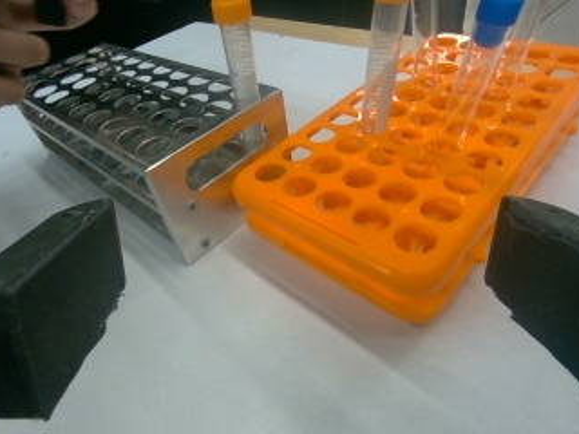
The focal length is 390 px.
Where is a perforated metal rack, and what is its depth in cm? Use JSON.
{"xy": [131, 113], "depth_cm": 25.0}
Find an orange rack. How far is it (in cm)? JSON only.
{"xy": [377, 203], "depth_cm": 18.8}
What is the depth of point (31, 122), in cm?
34.8
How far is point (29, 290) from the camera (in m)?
0.06
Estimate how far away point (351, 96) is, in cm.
27.2
